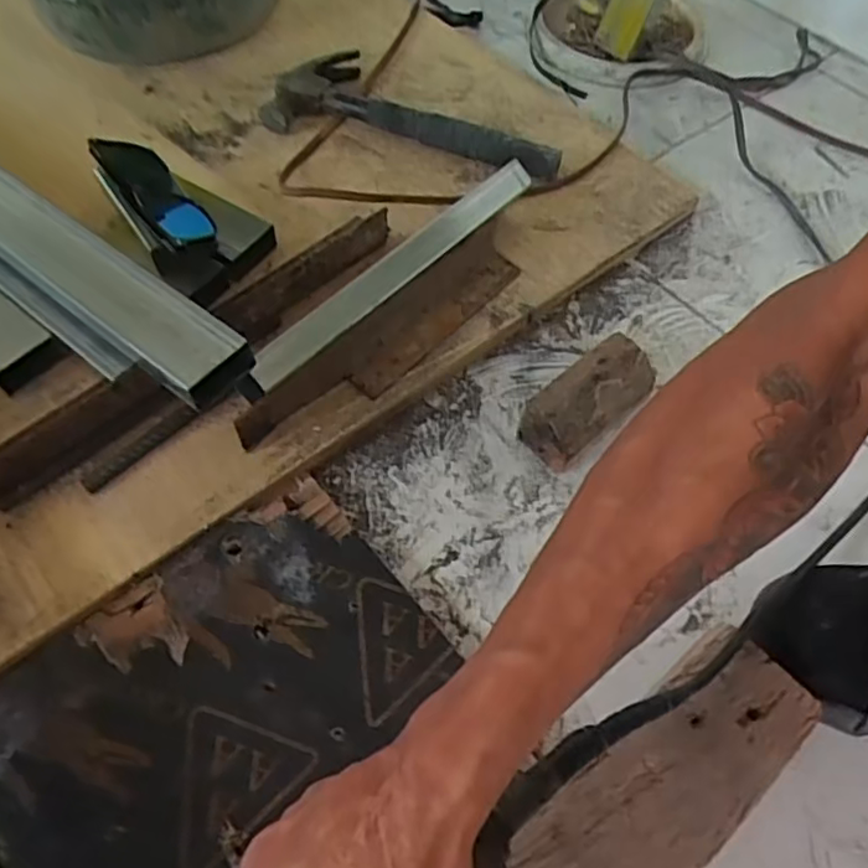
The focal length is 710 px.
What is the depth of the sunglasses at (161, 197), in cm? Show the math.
Opposite edges: (107, 139), (194, 255)
Actual span across the view ≈ 11.4 cm
Span in the image = √((194 - 107)² + (255 - 139)²) = 145 px
Distance from the camera = focal length × actual span / span in the image = 710 × 11.4 / 145 = 55.8 cm
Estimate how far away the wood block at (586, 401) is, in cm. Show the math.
Opposite edges: (528, 447), (644, 352)
Actual span across the view ≈ 11.1 cm
Span in the image = √((644 - 528)² + (447 - 352)²) = 150 px
Distance from the camera = focal length × actual span / span in the image = 710 × 11.1 / 150 = 52.5 cm
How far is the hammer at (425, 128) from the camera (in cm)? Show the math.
Opposite edges: (260, 108), (560, 162)
Actual span across the view ≈ 29.5 cm
Span in the image = √((560 - 260)² + (162 - 108)²) = 305 px
Distance from the camera = focal length × actual span / span in the image = 710 × 29.5 / 305 = 68.7 cm
